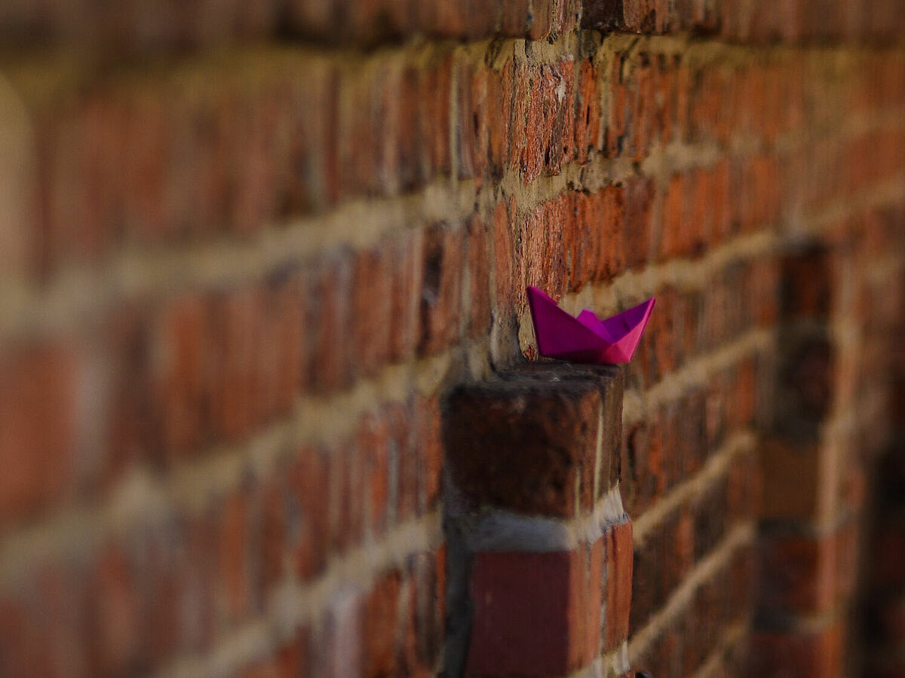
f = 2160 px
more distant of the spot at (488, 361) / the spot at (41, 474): spot at (488, 361)
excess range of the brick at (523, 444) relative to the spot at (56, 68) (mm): 315
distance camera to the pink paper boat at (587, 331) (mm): 1227
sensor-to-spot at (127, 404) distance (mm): 839
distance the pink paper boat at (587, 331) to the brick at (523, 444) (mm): 131
